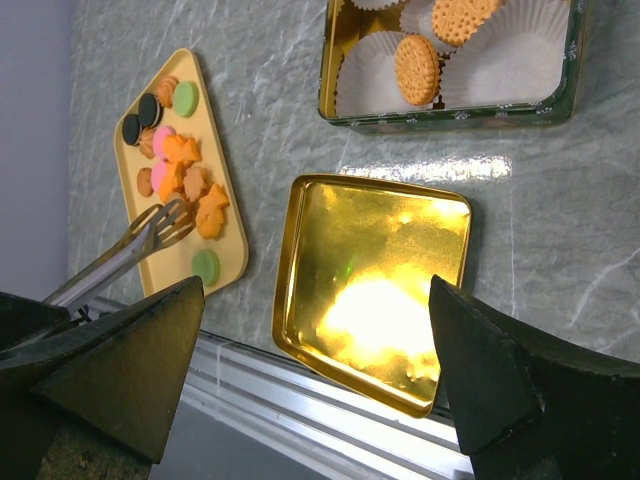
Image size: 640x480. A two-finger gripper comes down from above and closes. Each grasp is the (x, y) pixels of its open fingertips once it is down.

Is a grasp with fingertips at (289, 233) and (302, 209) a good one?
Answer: No

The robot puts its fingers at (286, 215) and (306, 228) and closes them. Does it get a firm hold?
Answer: Yes

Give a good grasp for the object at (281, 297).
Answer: [[273, 252], [306, 264]]

